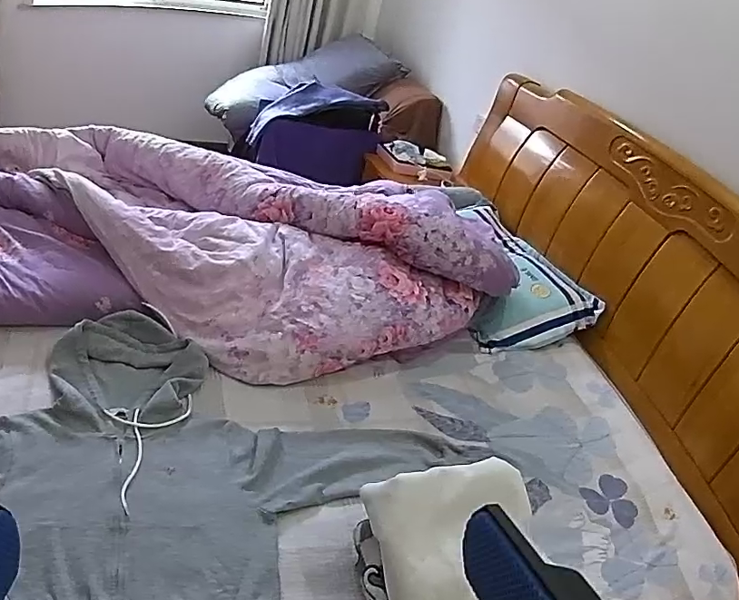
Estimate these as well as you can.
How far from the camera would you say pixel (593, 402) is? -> approx. 51.0 inches
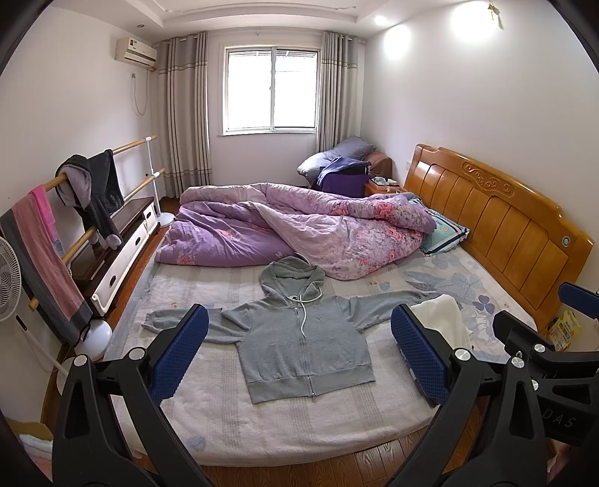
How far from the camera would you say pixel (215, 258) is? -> approx. 42.5 inches
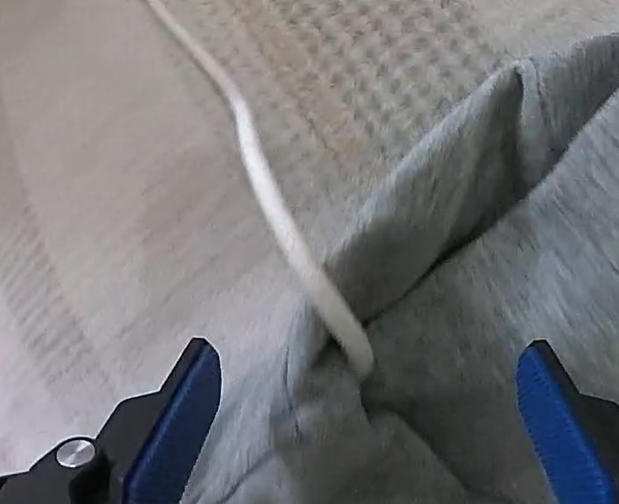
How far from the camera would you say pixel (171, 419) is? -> approx. 3.7 inches
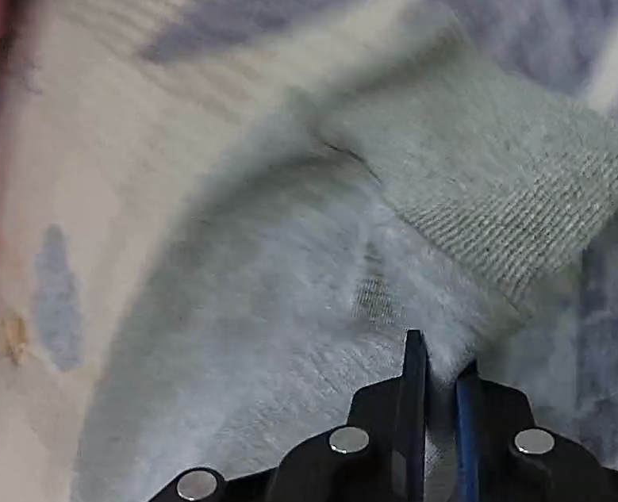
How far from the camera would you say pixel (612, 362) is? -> approx. 5.1 inches
